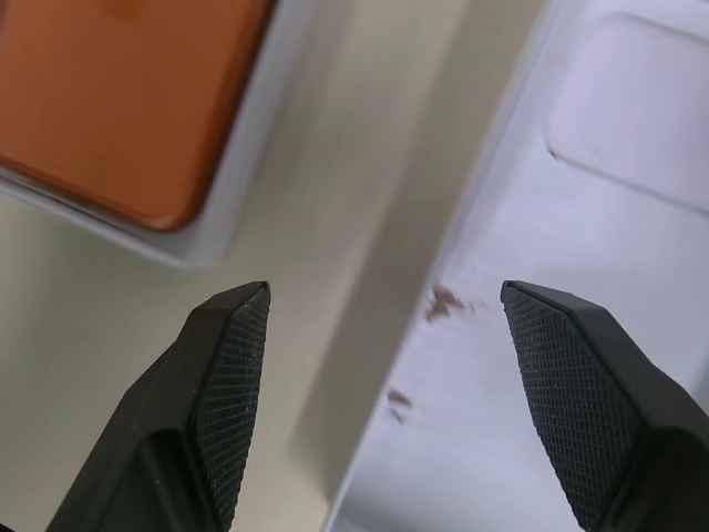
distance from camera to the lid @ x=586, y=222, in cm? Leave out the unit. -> 13.3
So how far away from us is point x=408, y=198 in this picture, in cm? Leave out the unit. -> 13.9
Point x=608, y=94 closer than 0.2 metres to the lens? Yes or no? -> yes
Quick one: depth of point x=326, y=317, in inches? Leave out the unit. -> 5.7
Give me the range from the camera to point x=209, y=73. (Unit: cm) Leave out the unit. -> 12.5
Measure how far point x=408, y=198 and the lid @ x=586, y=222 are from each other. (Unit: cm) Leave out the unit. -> 5.5
